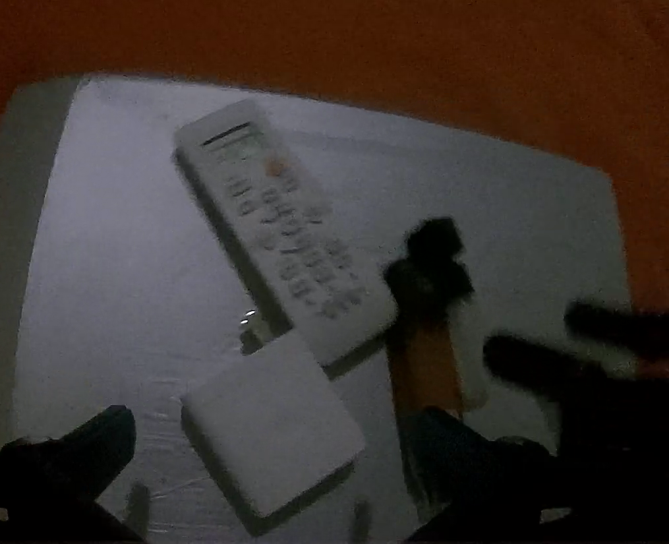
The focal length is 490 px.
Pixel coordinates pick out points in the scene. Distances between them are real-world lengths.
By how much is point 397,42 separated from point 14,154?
0.261 metres

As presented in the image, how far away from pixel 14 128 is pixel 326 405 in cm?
21.6

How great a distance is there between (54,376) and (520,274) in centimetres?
25.7

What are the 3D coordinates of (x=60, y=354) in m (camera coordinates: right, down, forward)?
(-0.123, 0.037, 0.198)

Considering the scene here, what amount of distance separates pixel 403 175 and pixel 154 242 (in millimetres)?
139

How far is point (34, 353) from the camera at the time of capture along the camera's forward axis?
0.637ft

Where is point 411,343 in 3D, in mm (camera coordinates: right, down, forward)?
(36, 33, 225)

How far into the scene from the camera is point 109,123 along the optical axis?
233 millimetres

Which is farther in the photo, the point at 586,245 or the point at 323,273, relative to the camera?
the point at 586,245

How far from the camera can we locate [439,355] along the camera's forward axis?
225 mm

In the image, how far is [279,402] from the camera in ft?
0.621

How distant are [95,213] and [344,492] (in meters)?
0.182

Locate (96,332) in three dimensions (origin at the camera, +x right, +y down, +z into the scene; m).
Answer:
(-0.107, 0.027, 0.205)

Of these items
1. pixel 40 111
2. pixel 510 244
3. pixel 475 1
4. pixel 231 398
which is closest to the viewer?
pixel 231 398

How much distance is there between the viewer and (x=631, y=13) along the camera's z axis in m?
0.492

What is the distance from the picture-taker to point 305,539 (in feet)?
0.707

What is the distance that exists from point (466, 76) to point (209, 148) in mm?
213

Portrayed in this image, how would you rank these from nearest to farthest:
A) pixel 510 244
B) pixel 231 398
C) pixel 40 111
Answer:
pixel 231 398 < pixel 40 111 < pixel 510 244

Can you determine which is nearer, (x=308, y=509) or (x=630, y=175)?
(x=308, y=509)

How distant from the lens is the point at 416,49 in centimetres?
33.2

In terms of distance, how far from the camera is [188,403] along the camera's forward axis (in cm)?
17.8

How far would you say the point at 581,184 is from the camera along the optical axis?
326 mm

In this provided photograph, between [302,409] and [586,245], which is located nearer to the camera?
[302,409]
